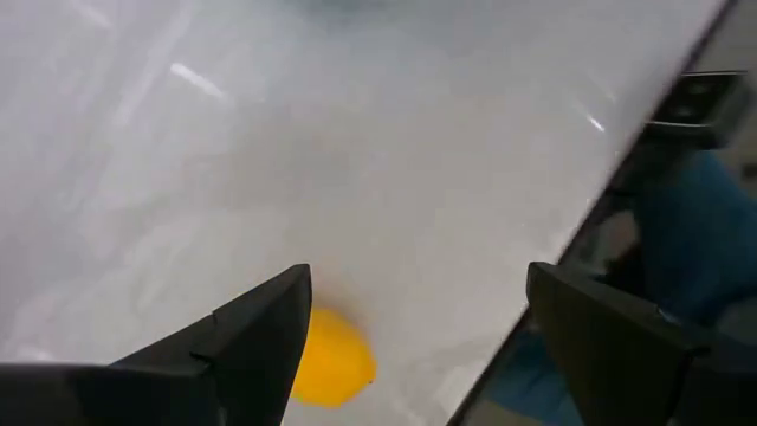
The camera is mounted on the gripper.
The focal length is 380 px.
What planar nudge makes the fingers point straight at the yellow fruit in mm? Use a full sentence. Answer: For a straight-on approach to the yellow fruit, shift the end effector 34 millimeters to the left and 90 millimeters down.
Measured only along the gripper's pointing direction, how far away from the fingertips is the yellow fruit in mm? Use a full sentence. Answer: Moving straight along its axis, the tool tip reaches the level of the yellow fruit after 70 millimeters.
